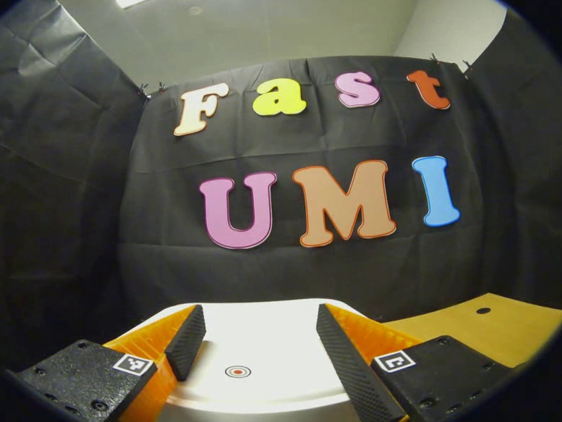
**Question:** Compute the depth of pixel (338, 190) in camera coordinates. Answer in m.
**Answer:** 0.770 m

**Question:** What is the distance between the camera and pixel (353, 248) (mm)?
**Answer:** 736 mm

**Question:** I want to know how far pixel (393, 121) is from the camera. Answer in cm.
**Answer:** 76.6 cm

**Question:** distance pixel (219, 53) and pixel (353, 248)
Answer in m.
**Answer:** 2.210 m

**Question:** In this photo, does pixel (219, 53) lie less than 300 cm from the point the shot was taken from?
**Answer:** yes

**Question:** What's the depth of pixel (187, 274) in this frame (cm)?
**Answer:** 82.4 cm

